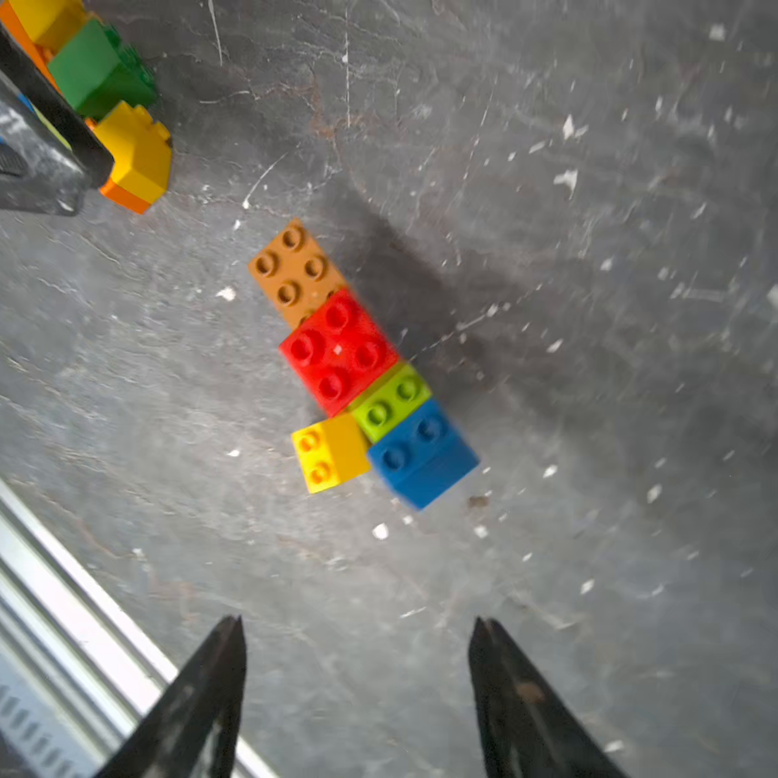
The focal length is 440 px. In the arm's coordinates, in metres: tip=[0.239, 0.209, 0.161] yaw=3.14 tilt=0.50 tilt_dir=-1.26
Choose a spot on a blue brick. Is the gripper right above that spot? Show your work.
Blue brick: at (422, 458)
Going straight down, the gripper lands at: (412, 488)
Error right in the picture ~ 0.009 m
Error up in the picture ~ 0.028 m
Picture right, in the arm's axes = (cos(yaw), sin(yaw)) = (cos(3.14), sin(3.14)) = (-1.000, 0.002)
Picture up, in the arm's axes = (-sin(yaw), cos(yaw)) = (-0.002, -1.000)
Move = error right * picture right + error up * picture up = 0.009 * (-1.000, 0.002) + 0.028 * (-0.002, -1.000) = (-0.009, -0.028) m
New position = tip + move = (0.239, 0.209) + (-0.009, -0.028) = (0.230, 0.181) m
Length of the move = sqrt((-0.009)**2 + (-0.028)**2) = 0.029 m
Lined up (within 0.02 m)? 0.029 >= 0.02, so no
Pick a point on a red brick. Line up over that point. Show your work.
Red brick: at (338, 351)
Going straight down, the gripper lands at: (412, 488)
Error right in the picture ~ -0.021 m
Error up in the picture ~ 0.065 m
Picture right, in the arm's axes = (cos(yaw), sin(yaw)) = (cos(3.14), sin(3.14)) = (-1.000, 0.002)
Picture up, in the arm's axes = (-sin(yaw), cos(yaw)) = (-0.002, -1.000)
Move = error right * picture right + error up * picture up = -0.021 * (-1.000, 0.002) + 0.065 * (-0.002, -1.000) = (0.021, -0.065) m
New position = tip + move = (0.239, 0.209) + (0.021, -0.065) = (0.260, 0.144) m
Length of the move = sqrt(0.021**2 + (-0.065)**2) = 0.068 m
Lined up before the move (within 0.02 m)? 0.068 >= 0.02, so no
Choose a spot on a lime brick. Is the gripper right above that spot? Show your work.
Lime brick: at (391, 400)
Going straight down, the gripper lands at: (412, 488)
Error right in the picture ~ -0.003 m
Error up in the picture ~ 0.048 m
Picture right, in the arm's axes = (cos(yaw), sin(yaw)) = (cos(3.14), sin(3.14)) = (-1.000, 0.002)
Picture up, in the arm's axes = (-sin(yaw), cos(yaw)) = (-0.002, -1.000)
Move = error right * picture right + error up * picture up = -0.003 * (-1.000, 0.002) + 0.048 * (-0.002, -1.000) = (0.003, -0.048) m
New position = tip + move = (0.239, 0.209) + (0.003, -0.048) = (0.242, 0.161) m
Length of the move = sqrt(0.003**2 + (-0.048)**2) = 0.048 m
Lined up (within 0.02 m)? 0.048 >= 0.02, so no
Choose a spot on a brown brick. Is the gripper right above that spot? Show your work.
Brown brick: at (297, 269)
Going straight down, the gripper lands at: (412, 488)
Error right in the picture ~ -0.047 m
Error up in the picture ~ 0.102 m
Picture right, in the arm's axes = (cos(yaw), sin(yaw)) = (cos(3.14), sin(3.14)) = (-1.000, 0.002)
Picture up, in the arm's axes = (-sin(yaw), cos(yaw)) = (-0.002, -1.000)
Move = error right * picture right + error up * picture up = -0.047 * (-1.000, 0.002) + 0.102 * (-0.002, -1.000) = (0.047, -0.102) m
New position = tip + move = (0.239, 0.209) + (0.047, -0.102) = (0.286, 0.107) m
Length of the move = sqrt(0.047**2 + (-0.102)**2) = 0.112 m
Lined up (within 0.02 m)? 0.112 >= 0.02, so no
